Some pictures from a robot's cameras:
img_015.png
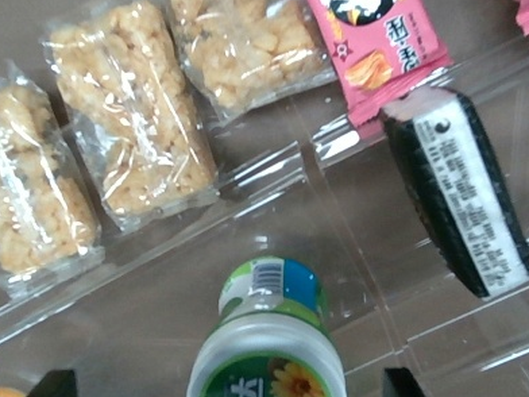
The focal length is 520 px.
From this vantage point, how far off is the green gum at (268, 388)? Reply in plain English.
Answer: The green gum at (268, 388) sits about 6.9 inches away.
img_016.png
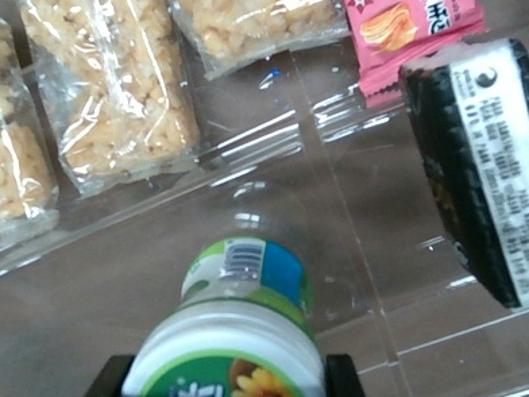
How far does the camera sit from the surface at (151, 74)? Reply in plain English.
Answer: Roughly 9.1 inches.
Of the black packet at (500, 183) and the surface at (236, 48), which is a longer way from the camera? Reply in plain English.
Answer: The more distant is the surface at (236, 48).
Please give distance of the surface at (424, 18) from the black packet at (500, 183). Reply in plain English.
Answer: Straight line: 3.7 inches.
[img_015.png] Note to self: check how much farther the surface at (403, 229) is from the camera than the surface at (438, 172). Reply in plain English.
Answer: Approximately 5.8 inches.
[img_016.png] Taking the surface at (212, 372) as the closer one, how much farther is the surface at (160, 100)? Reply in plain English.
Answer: Depth difference is 4.1 inches.
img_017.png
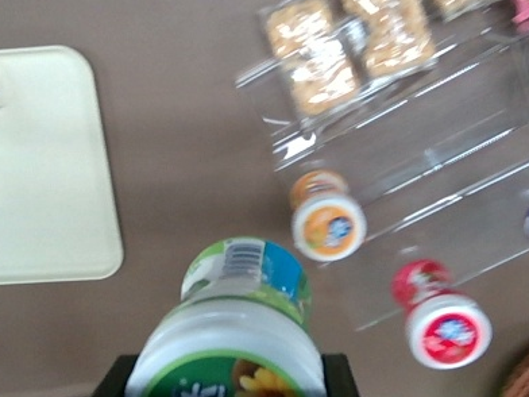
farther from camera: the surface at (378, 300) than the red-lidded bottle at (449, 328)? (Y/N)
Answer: Y
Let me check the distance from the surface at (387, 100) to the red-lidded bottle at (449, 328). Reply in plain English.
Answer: Somewhere around 10.4 inches.
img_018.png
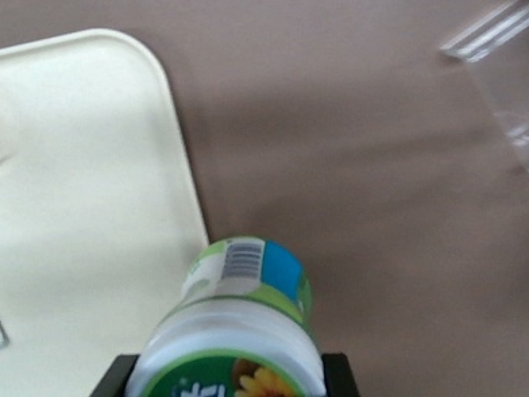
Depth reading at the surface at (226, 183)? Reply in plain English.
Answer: The camera is 12.1 inches from the surface at (226, 183).
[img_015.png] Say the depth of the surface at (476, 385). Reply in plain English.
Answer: It's roughly 13.9 inches from the lens.
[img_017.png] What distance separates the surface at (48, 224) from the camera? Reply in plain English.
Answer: It's about 23.8 inches away.
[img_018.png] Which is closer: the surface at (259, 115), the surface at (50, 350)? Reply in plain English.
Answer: The surface at (259, 115) is closest.
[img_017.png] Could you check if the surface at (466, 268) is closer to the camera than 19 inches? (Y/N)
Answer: N
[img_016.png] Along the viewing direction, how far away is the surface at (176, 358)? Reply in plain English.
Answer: The camera is 5.1 inches from the surface at (176, 358).
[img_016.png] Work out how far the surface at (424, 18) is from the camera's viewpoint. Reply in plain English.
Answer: 8.2 inches or so.
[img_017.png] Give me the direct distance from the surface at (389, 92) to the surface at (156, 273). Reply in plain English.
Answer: I'd say 13.3 inches.
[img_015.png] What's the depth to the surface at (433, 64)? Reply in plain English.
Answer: Its depth is about 10.2 inches.
